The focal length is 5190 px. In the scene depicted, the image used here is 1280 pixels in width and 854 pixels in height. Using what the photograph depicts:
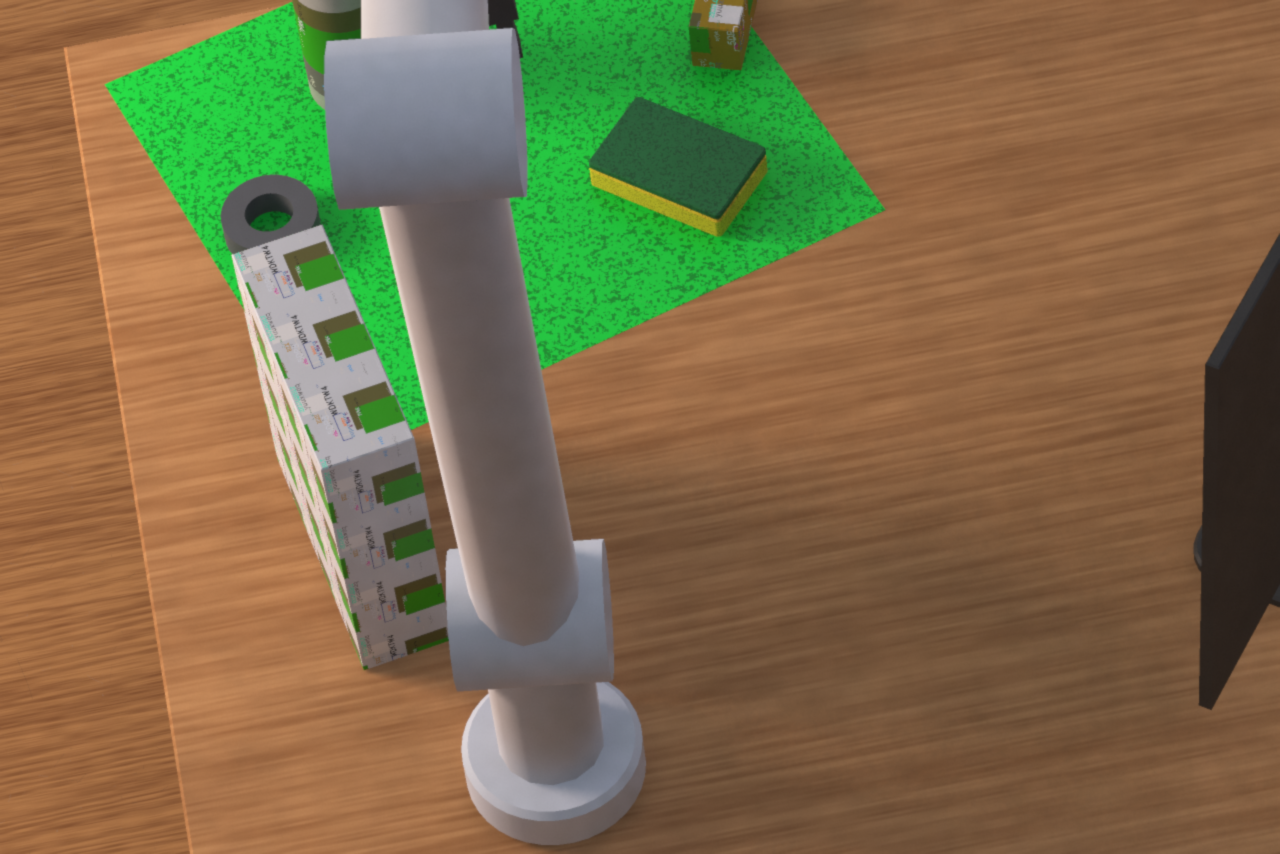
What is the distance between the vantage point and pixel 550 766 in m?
3.06

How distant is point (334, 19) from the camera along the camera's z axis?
11.038 ft

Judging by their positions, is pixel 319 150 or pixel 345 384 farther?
pixel 319 150

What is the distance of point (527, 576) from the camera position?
287.9cm

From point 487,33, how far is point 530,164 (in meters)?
0.92

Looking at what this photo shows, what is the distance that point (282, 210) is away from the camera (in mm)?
3399

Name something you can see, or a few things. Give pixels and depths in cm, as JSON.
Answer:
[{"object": "sponge", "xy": [678, 166], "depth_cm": 336.6}]

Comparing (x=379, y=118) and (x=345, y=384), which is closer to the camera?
(x=379, y=118)

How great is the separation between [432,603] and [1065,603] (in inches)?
15.21

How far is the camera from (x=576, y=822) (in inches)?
121.07

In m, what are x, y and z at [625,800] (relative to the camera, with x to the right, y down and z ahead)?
(-0.009, 0.222, 3.091)

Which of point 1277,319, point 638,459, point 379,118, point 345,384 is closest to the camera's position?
point 379,118

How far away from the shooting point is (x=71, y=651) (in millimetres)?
4192

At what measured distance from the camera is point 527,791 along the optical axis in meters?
3.08

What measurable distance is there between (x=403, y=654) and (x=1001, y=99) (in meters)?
0.57

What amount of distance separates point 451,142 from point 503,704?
635mm

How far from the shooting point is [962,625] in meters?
3.17

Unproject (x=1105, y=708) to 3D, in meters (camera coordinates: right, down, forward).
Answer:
(0.280, 0.169, 3.124)
